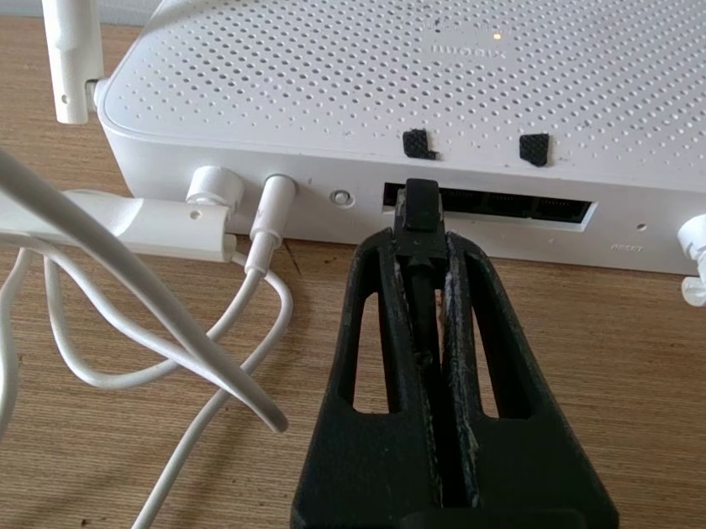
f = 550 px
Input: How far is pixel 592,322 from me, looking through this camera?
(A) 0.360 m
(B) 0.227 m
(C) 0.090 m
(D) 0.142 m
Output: D
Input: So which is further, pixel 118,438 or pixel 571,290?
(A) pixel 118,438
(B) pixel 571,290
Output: B
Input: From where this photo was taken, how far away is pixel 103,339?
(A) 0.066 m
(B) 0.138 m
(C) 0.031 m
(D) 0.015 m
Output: B
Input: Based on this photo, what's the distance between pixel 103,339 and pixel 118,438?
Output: 0.027 m
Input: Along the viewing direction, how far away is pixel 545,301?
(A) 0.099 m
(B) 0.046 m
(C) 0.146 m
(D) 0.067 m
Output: C
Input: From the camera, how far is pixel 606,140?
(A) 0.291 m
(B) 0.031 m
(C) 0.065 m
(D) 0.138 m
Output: D
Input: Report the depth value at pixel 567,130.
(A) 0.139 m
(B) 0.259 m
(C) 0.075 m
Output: A
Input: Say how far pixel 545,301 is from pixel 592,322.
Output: 0.013 m
